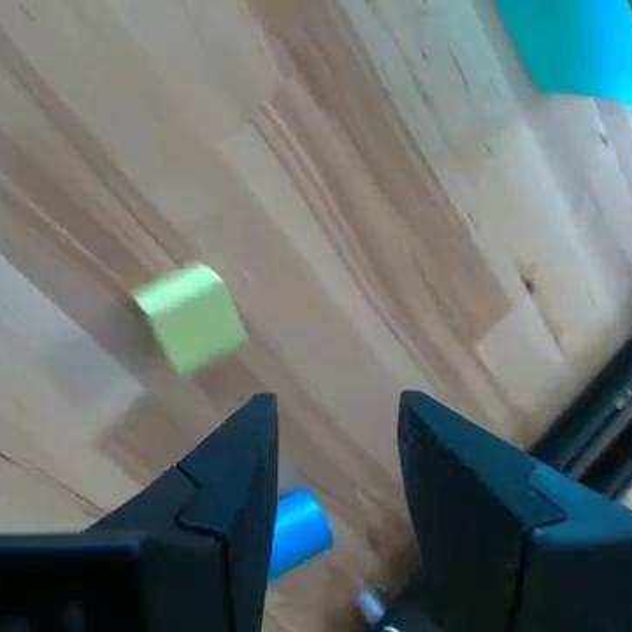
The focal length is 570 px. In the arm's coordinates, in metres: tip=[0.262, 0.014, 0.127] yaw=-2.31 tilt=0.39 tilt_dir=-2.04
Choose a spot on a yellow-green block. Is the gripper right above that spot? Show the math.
Yellow-green block: at (183, 301)
Where the gripper would land: (207, 296)
Error right in the picture: about -0.009 m
Error up in the picture: about -0.001 m
Picture right, in the arm's axes = (cos(yaw), sin(yaw)) = (cos(-2.31), sin(-2.31)) = (-0.674, -0.739)
Picture up, in the arm's axes = (-sin(yaw), cos(yaw)) = (0.739, -0.674)
Move = error right * picture right + error up * picture up = -0.009 * (-0.674, -0.739) + (-0.001) * (0.739, -0.674) = (0.005, 0.007) m
Goal = tip + move = (0.262, 0.014) + (0.005, 0.007) = (0.267, 0.021) m
Length of the move = sqrt(0.005^2 + 0.007^2) = 0.009 m
Lined up (within 0.02 m)? 0.009 < 0.02, so yes
